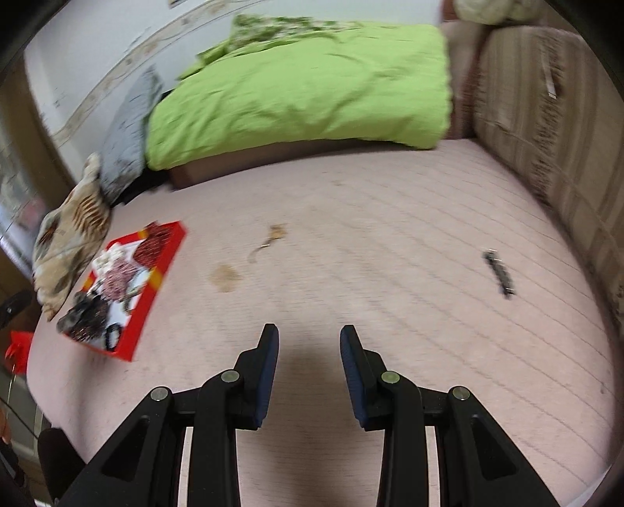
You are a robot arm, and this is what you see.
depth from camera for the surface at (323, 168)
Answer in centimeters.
43.8
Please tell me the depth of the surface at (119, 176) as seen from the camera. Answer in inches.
20.7
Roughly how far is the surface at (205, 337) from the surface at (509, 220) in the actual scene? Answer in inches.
17.1
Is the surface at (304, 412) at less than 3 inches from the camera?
nope
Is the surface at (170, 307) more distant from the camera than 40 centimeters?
nope
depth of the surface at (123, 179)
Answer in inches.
21.6
